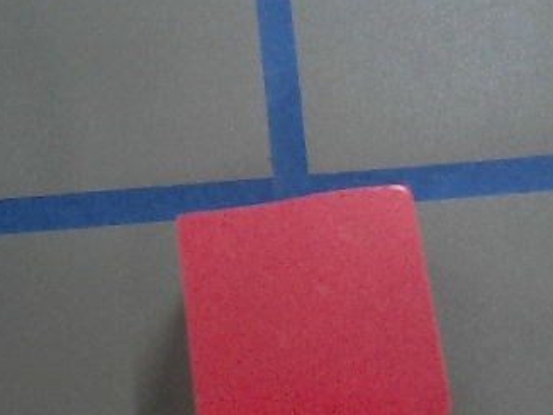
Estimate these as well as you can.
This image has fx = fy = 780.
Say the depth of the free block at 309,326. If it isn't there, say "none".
Around 158 mm.
